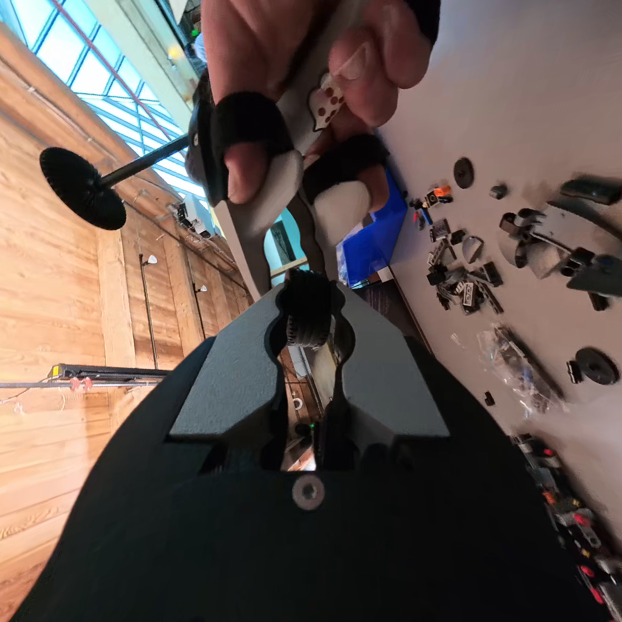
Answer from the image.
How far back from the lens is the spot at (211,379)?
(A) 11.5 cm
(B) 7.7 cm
B
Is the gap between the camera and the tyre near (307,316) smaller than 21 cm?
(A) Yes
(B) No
A
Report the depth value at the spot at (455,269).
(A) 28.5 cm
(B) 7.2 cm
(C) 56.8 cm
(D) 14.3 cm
A
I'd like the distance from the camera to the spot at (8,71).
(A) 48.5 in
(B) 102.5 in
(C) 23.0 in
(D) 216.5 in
B
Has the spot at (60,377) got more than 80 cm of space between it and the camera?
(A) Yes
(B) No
A
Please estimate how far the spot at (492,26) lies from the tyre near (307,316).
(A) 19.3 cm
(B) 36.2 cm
A
